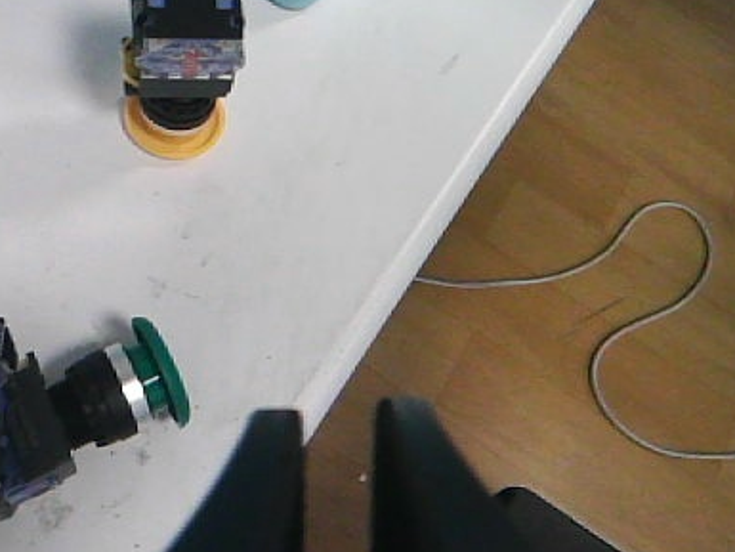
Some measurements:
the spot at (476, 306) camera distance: 1204 millimeters
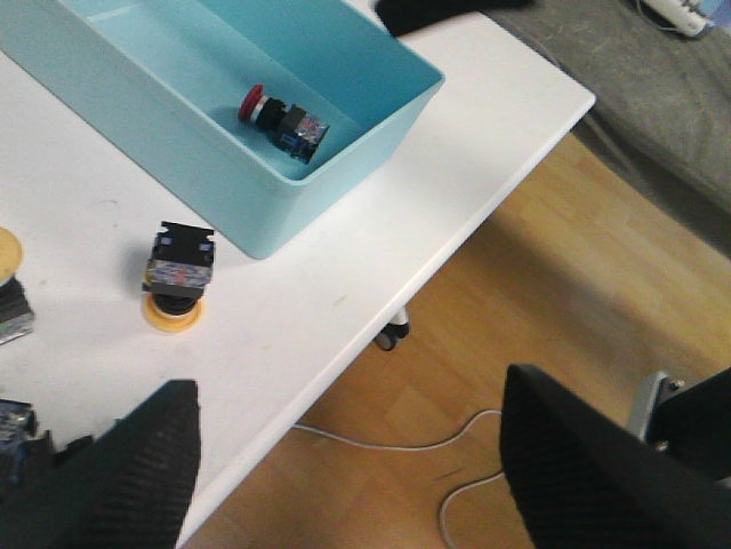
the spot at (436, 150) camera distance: 597 millimeters
